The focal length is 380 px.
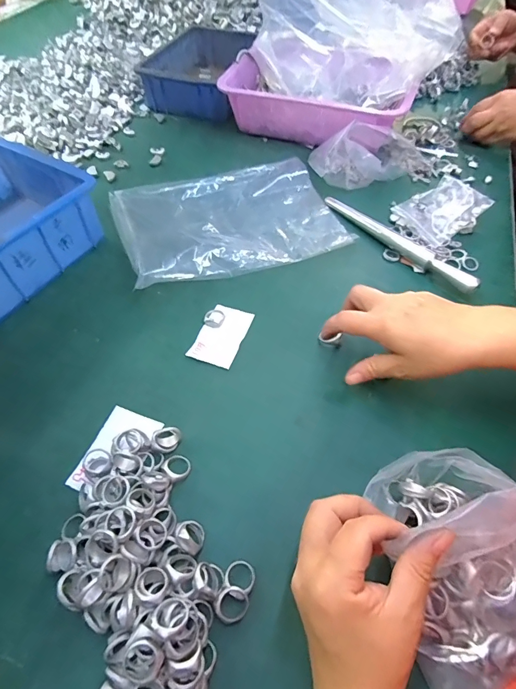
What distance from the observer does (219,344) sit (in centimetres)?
41.7

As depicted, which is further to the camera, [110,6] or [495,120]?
[110,6]

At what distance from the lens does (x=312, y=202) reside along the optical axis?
56.6cm

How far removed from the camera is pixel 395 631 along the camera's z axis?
0.207 m

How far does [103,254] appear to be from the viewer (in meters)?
0.505

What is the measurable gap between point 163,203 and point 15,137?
265mm

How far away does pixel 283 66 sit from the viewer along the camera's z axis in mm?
640

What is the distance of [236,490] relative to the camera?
33.1cm

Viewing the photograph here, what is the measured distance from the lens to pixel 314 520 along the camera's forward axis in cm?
24.8

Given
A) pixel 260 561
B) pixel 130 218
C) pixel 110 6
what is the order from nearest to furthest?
pixel 260 561 → pixel 130 218 → pixel 110 6

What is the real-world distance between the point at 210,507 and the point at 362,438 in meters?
0.149

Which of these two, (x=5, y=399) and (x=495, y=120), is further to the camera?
(x=495, y=120)

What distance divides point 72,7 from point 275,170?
0.970 metres

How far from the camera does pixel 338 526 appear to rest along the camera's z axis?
24.5 cm

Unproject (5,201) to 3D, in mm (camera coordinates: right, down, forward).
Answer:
(-373, -211, 567)

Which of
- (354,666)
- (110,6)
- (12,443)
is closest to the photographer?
(354,666)

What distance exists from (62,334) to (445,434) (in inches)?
15.92

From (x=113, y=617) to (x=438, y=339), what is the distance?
1.014 feet

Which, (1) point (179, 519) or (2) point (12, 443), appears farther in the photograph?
(2) point (12, 443)

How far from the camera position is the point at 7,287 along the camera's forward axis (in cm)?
42.4

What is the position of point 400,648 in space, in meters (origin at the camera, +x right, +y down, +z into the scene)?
(0.076, 0.163, 0.206)

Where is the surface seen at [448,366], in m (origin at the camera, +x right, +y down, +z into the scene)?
(0.152, 0.017, 0.307)

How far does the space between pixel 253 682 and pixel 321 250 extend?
0.436 meters
